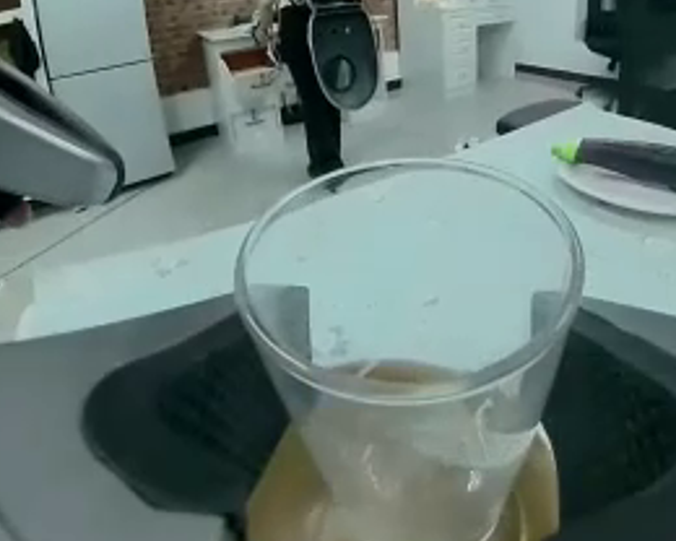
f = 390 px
Find the eggplant and give the pixel.
(x=640, y=159)

depth check: the spot at pixel (x=113, y=175) beyond the spot at pixel (x=81, y=235)? True or false?
false

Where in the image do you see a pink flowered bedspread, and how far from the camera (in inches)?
no pink flowered bedspread visible

Depth reading at the spot at pixel (x=438, y=84) (inches)?
110.5

